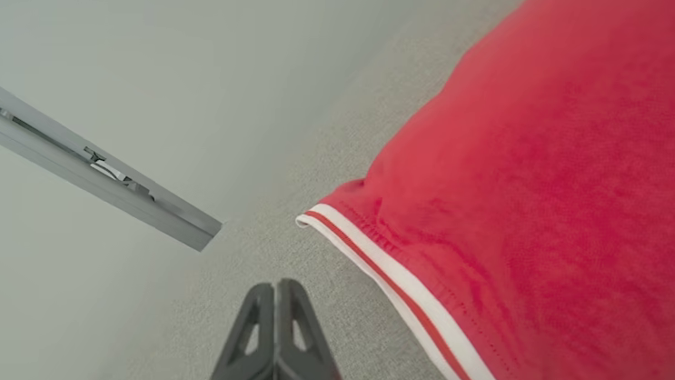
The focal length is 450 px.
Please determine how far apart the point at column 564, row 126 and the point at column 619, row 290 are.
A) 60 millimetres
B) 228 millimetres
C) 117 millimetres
A
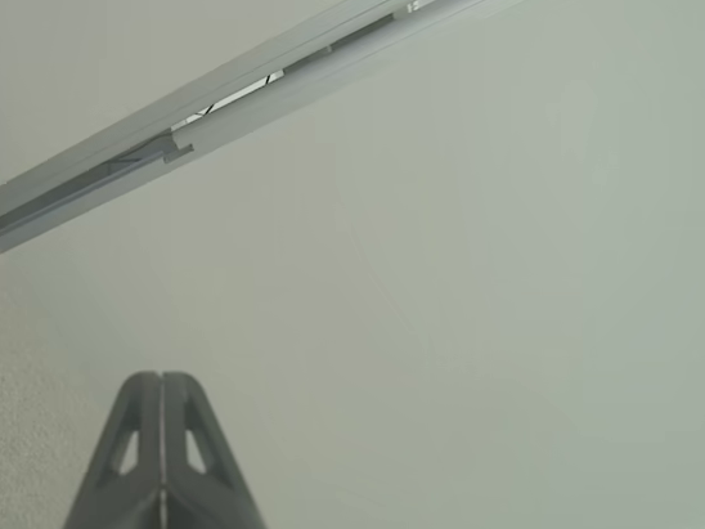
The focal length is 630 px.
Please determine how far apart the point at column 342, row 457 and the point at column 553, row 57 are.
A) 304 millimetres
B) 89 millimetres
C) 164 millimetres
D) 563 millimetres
D
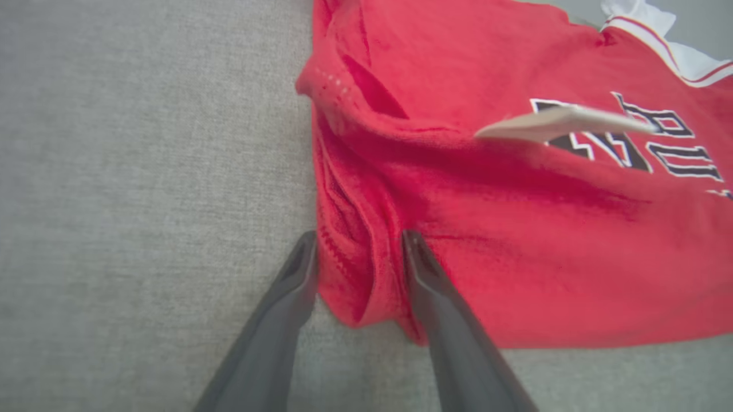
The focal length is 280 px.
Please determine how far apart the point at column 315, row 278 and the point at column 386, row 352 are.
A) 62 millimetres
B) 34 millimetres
B
